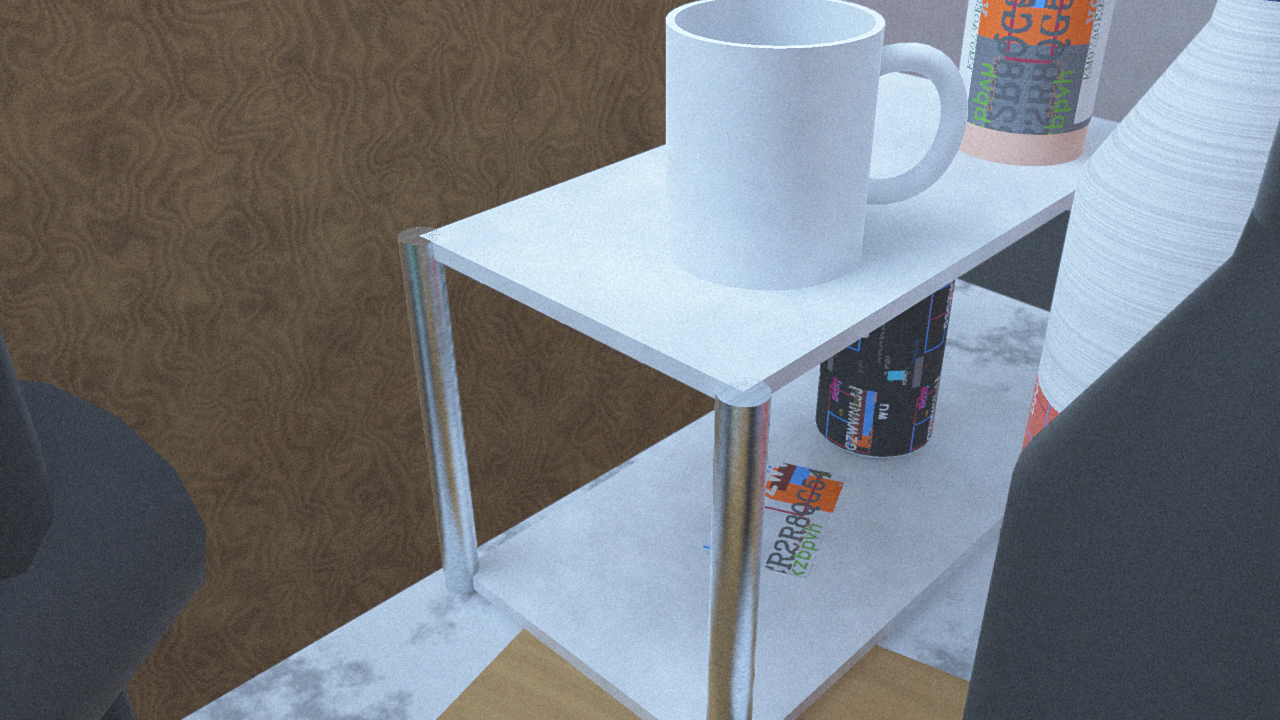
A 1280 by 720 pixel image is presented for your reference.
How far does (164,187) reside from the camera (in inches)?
22.92

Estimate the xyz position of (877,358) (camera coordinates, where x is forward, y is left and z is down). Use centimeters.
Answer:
(57.1, -12.4, -0.1)

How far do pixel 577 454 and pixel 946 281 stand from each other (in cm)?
53.1

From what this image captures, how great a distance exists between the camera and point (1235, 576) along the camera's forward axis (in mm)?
178

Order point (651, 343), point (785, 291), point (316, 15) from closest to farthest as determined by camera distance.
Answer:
point (651, 343), point (785, 291), point (316, 15)

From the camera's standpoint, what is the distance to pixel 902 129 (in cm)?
54.6

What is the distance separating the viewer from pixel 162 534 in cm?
26.6

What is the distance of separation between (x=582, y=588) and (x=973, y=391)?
28.7cm

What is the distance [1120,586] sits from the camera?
7.43 inches

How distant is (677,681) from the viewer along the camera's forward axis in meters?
0.47

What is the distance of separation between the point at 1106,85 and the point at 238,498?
9.357ft

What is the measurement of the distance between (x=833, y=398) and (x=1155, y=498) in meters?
0.41

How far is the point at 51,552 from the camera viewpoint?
0.24 meters

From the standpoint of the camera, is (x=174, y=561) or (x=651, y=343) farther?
(x=651, y=343)

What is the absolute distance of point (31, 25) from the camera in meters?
0.51

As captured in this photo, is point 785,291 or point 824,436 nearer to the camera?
point 785,291

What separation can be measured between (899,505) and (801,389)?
120mm

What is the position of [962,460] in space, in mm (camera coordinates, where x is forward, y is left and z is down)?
(606, -179, 56)

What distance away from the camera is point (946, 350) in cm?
72.7

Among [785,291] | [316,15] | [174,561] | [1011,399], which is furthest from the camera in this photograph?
[1011,399]

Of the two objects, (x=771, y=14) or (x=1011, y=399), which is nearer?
(x=771, y=14)

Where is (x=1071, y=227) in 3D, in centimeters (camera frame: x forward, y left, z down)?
(36.7, -14.5, -4.5)

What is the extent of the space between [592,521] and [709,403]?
464mm
